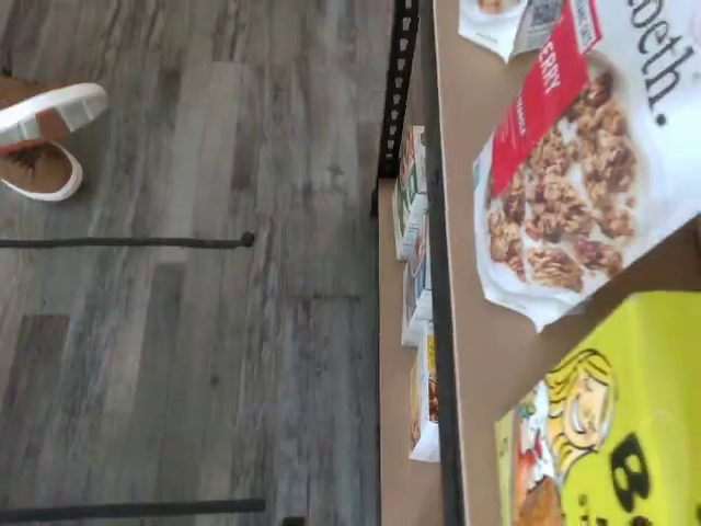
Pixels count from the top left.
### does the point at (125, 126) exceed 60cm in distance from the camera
Yes

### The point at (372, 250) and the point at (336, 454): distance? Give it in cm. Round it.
38

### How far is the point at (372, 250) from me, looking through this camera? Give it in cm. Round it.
122

